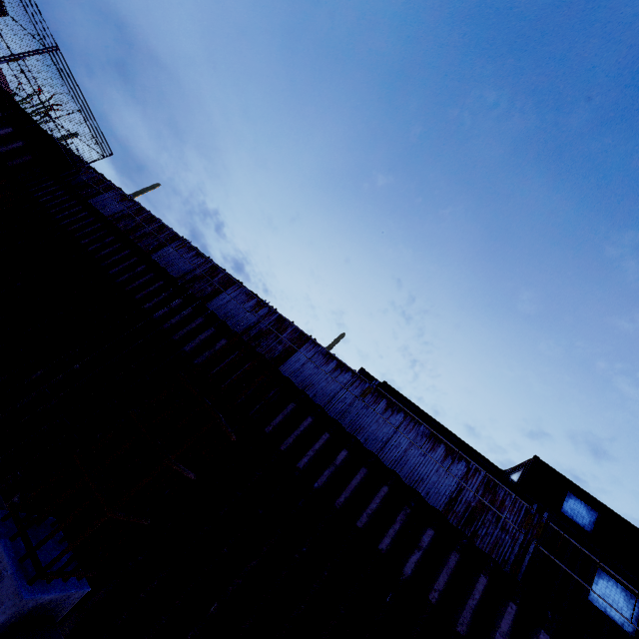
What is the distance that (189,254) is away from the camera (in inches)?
542

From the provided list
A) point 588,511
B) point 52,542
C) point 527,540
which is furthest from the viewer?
point 588,511

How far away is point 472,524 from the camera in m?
7.89

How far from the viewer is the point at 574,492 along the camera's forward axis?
34.5ft

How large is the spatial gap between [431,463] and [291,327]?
610 cm

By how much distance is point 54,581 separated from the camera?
1930 mm

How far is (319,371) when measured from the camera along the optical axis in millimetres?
10383

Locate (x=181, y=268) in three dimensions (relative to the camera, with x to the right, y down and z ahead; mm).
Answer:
(-5718, -2126, 13211)

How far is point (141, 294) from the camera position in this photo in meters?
9.10

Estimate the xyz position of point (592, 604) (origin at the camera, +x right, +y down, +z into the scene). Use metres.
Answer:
(5.99, 6.25, 7.00)

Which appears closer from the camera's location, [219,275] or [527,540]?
[527,540]

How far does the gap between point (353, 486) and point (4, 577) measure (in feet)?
17.6

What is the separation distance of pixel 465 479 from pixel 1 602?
9.22 m

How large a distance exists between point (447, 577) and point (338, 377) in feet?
18.7

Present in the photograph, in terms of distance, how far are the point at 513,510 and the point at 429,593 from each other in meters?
4.21

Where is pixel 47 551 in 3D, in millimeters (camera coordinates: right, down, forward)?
(-1761, 1503, 2068)

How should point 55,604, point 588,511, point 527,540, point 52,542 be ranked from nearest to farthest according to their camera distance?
point 55,604, point 52,542, point 527,540, point 588,511

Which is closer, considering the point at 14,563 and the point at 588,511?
the point at 14,563

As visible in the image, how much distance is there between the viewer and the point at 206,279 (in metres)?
12.9

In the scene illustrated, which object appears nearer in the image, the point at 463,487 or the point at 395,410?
the point at 463,487

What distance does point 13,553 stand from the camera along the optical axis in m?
1.82

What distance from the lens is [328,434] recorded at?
675 centimetres

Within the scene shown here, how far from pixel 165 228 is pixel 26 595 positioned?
15352mm
